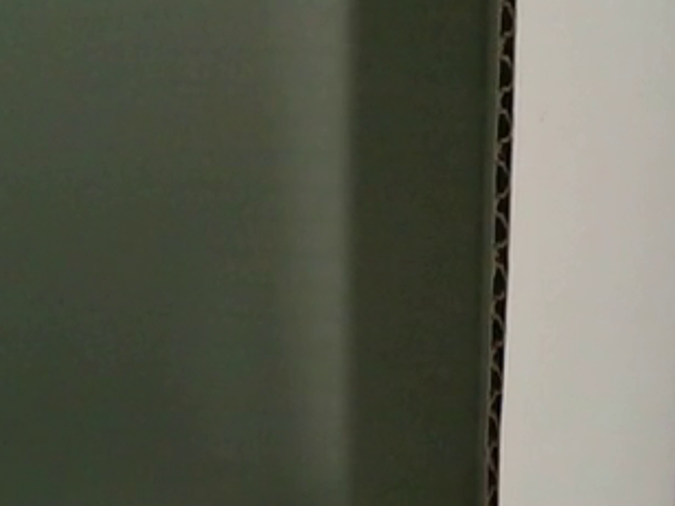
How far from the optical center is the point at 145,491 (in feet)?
0.451

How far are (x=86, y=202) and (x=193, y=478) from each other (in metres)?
0.045

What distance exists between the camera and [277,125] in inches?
5.20

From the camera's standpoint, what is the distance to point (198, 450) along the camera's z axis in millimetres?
136

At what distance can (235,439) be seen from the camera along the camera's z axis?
0.446 feet

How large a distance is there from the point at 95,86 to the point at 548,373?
26.6 centimetres

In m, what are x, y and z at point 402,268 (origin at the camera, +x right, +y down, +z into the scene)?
(0.010, 0.002, 0.132)

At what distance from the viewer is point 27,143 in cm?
13.6

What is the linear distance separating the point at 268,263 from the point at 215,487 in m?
0.036

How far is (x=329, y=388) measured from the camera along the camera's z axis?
0.134m

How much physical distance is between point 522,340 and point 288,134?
0.734 ft

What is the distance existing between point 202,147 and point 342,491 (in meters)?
0.057

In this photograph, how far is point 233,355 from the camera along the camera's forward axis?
0.135m

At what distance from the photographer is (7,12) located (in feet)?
0.444

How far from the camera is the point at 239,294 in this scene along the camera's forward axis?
13.4 cm

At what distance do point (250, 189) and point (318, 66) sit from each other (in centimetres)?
2.1

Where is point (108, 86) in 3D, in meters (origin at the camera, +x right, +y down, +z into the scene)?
(-0.033, -0.025, 0.134)

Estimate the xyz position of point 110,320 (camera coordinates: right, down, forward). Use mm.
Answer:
(-34, 10, 136)
